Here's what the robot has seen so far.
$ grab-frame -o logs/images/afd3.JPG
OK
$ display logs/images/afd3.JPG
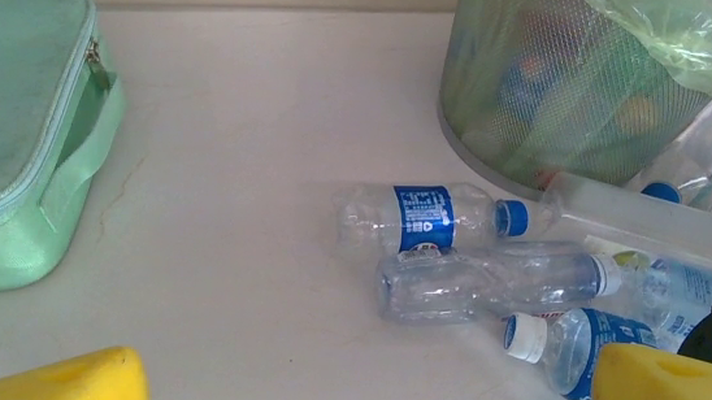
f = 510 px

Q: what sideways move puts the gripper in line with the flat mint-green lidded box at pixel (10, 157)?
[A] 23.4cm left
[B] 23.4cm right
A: A
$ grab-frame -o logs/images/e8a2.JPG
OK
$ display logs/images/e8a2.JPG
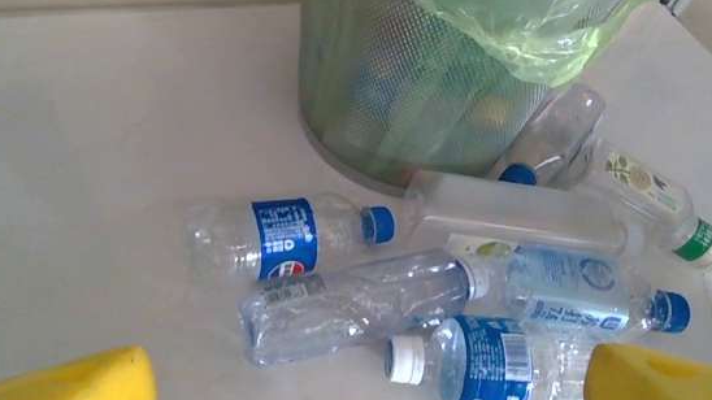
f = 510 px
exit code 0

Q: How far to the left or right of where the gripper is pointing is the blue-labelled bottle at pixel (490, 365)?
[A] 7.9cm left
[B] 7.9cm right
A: B
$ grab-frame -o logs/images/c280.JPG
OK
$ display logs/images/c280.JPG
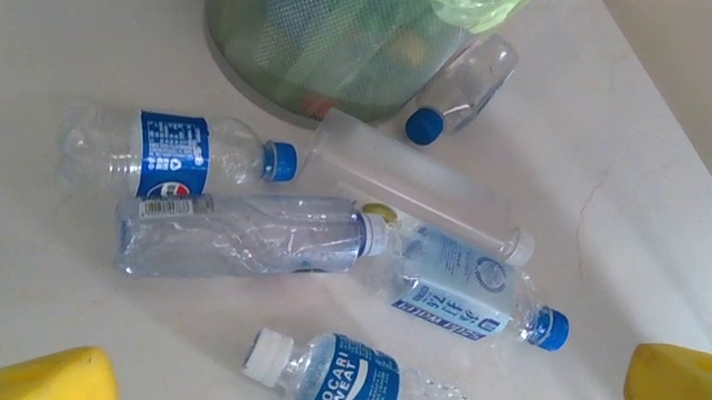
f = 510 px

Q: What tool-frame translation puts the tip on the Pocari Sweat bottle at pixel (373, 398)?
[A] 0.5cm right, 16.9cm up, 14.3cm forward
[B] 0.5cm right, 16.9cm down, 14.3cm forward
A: B
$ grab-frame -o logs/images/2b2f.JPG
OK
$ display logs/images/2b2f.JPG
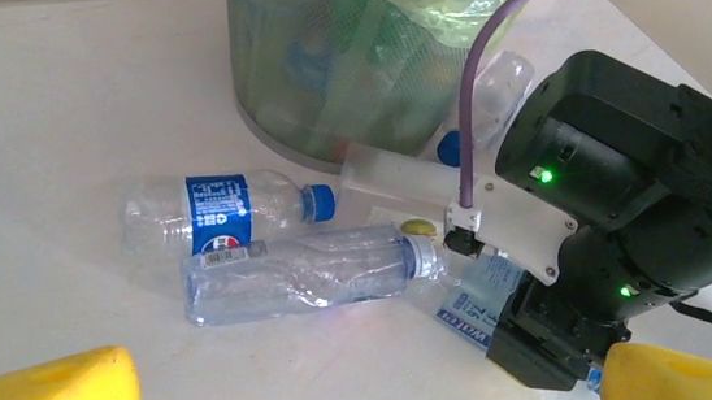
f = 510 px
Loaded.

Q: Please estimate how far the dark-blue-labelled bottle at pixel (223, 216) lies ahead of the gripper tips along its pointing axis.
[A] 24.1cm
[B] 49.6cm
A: A
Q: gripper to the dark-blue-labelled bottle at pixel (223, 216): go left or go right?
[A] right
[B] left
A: B
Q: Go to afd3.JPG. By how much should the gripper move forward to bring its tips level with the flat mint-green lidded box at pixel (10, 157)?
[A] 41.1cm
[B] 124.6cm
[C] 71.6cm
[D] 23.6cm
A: D
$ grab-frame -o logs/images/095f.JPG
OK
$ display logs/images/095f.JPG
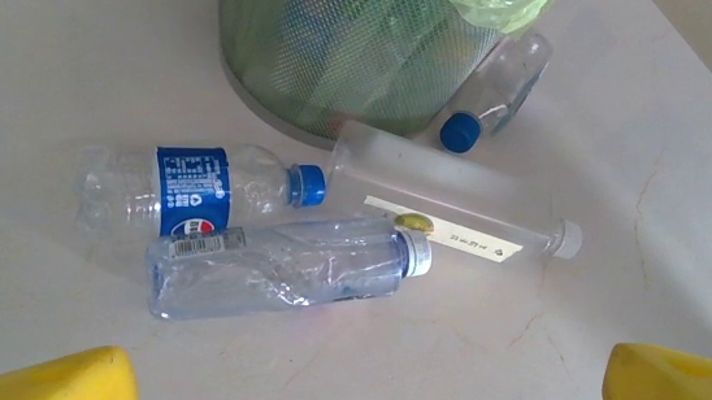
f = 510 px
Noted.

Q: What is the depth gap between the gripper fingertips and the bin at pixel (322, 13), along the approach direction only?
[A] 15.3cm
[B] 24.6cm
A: B
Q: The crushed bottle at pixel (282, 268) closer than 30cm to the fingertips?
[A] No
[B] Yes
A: B
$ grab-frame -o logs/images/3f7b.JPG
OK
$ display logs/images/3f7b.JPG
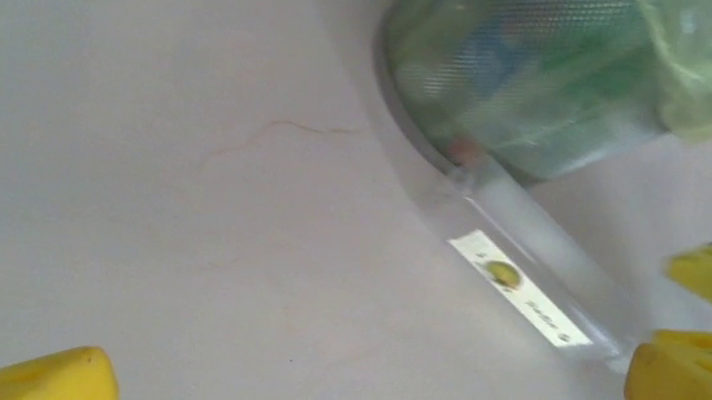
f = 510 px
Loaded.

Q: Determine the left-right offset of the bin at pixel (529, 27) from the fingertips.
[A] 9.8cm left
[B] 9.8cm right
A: B
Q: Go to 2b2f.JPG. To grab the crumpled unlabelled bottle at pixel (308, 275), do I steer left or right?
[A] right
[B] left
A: B
